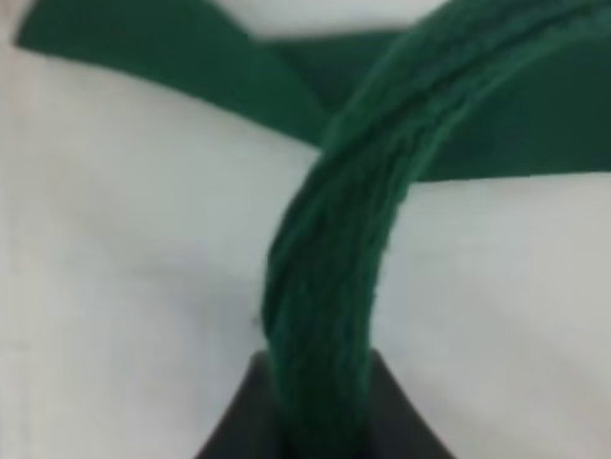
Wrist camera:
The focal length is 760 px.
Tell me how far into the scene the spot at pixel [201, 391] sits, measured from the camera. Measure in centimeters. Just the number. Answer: 24.1
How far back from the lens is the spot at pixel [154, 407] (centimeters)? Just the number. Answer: 24.3
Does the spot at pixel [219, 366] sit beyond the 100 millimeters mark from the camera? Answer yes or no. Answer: yes
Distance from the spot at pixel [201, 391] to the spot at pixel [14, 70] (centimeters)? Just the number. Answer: 11.1
